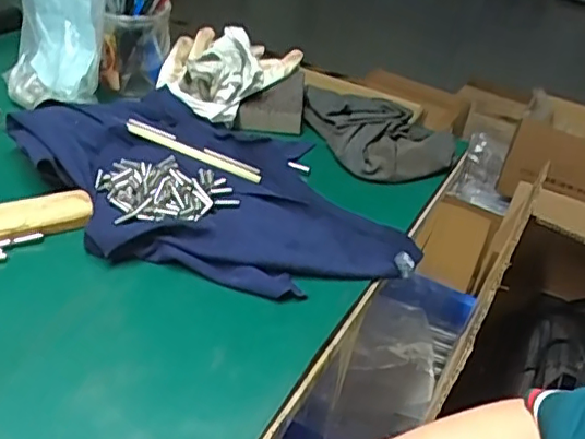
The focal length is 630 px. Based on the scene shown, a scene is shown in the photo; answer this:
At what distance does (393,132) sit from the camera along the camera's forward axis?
0.624 metres

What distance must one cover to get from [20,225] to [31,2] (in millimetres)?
302

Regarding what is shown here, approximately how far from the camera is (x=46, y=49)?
0.650 metres

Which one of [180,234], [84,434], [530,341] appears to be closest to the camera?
[84,434]

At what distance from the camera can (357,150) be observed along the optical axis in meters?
0.606

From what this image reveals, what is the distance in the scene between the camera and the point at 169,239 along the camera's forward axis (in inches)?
18.44

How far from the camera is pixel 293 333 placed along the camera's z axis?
0.437 m

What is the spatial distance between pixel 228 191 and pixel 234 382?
19.1 centimetres

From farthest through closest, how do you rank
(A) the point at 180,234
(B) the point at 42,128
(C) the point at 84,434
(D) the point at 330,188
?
(D) the point at 330,188 → (B) the point at 42,128 → (A) the point at 180,234 → (C) the point at 84,434

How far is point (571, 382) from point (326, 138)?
374 millimetres

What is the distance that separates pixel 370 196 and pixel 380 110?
0.097 m

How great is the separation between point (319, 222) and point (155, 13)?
28.9 cm

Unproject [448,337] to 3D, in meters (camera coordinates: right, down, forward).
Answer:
(0.192, 0.147, 0.778)

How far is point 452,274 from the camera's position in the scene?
4.253 feet

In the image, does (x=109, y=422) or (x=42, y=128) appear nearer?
(x=109, y=422)

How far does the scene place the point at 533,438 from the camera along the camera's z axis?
336 millimetres

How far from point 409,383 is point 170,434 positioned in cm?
35.9

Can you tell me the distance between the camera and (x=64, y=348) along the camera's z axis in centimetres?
40.6

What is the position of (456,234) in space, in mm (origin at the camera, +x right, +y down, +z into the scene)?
(312, 28, 1193)

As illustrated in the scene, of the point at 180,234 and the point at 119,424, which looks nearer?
the point at 119,424

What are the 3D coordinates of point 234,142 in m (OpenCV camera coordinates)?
(-0.054, -0.071, 0.576)

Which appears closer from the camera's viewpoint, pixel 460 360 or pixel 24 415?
pixel 24 415

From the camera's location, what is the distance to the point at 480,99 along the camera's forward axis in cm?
228.7
